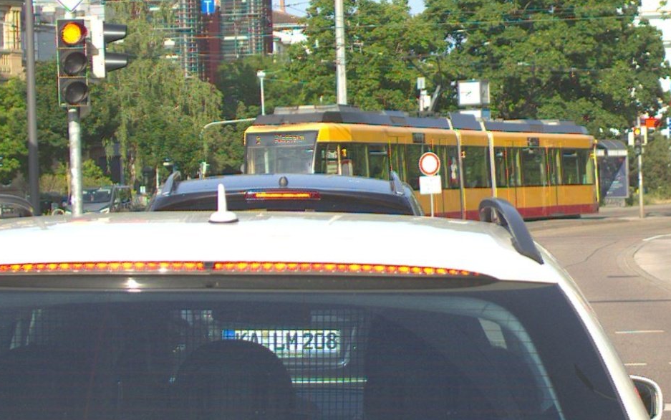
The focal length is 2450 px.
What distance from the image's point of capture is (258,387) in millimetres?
3668

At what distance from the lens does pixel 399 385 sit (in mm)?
3559

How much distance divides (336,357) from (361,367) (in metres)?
0.12

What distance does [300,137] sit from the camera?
6112cm

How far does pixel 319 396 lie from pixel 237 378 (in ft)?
0.45

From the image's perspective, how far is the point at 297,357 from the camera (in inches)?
143

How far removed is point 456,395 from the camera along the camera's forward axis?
3.60 metres

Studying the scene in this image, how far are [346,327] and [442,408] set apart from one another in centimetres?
19

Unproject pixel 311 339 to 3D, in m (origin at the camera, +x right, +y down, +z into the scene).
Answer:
(-0.04, 0.20, 3.78)

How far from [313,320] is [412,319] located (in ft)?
0.54

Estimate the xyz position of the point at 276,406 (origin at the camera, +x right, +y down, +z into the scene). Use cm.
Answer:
(-9, 29, 361)

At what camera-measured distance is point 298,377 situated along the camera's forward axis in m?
3.59

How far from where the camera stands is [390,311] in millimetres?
3783

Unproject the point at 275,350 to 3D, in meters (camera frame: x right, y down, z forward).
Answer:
(-0.09, 0.21, 3.75)

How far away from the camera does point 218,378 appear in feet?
11.9

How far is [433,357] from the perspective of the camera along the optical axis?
3.68 meters

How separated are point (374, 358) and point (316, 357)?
94 millimetres
